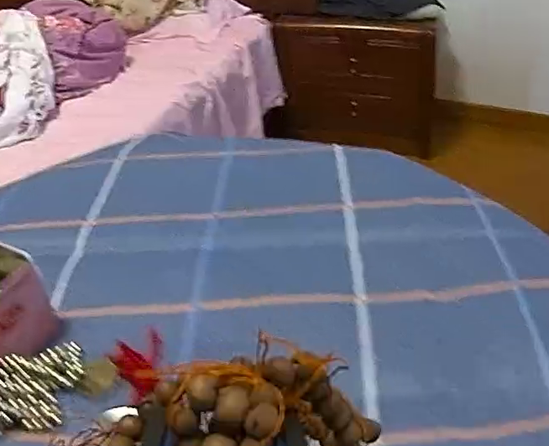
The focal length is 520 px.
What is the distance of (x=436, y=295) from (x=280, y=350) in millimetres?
92

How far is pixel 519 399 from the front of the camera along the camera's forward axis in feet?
0.684

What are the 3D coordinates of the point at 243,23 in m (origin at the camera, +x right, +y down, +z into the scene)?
(-0.088, -0.652, 1.591)

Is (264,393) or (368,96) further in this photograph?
(368,96)

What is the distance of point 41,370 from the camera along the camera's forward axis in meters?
0.232

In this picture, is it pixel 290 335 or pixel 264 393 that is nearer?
pixel 264 393

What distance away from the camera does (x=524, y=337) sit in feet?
0.781

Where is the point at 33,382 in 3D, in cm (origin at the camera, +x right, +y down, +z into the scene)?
(-11.9, 7.7, 22.6)

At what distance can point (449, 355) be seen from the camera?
0.236m

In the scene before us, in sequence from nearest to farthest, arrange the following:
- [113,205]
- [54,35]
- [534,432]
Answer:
[534,432], [113,205], [54,35]

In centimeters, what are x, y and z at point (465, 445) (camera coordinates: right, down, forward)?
(8.3, 9.1, 19.3)

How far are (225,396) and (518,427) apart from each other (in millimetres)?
159

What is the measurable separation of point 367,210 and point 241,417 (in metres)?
0.254

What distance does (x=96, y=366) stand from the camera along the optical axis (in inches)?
9.55

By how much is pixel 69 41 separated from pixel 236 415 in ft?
4.055

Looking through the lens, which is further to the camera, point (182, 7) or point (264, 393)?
point (182, 7)

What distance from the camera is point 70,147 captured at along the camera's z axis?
0.886 metres

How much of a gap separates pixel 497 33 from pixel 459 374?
6.226ft

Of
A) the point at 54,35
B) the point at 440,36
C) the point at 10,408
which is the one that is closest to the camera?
the point at 10,408

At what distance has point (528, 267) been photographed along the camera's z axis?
0.279 m

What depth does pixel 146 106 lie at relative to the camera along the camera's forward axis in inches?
41.06

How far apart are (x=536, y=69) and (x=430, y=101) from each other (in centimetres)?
60.6

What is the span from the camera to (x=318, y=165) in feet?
1.295
